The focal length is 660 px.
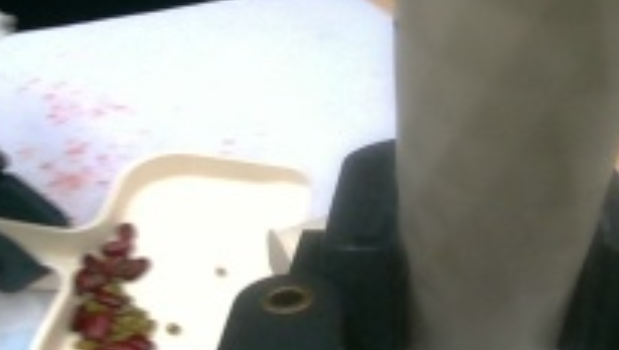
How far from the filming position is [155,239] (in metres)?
0.376

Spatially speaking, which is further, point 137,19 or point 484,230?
point 137,19

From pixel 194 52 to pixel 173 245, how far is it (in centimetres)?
21.1

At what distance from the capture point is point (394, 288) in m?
0.080

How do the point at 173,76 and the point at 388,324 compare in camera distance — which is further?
the point at 173,76

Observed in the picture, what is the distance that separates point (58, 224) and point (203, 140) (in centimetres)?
12.4

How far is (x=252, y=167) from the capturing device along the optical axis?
1.358 feet

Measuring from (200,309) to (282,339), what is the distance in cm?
28.4

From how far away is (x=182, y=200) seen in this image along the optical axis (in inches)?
15.81

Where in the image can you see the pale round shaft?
[520,116]

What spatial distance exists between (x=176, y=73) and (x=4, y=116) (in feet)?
0.384

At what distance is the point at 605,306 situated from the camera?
0.074 metres

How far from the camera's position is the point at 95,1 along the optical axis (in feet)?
4.002

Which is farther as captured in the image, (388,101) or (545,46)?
(388,101)

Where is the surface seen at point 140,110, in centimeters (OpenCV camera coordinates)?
(-11.2, -4.4, 47.0)

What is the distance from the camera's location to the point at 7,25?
30.0cm

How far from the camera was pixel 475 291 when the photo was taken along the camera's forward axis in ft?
0.244

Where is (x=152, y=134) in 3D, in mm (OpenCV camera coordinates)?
(-99, -26, 448)
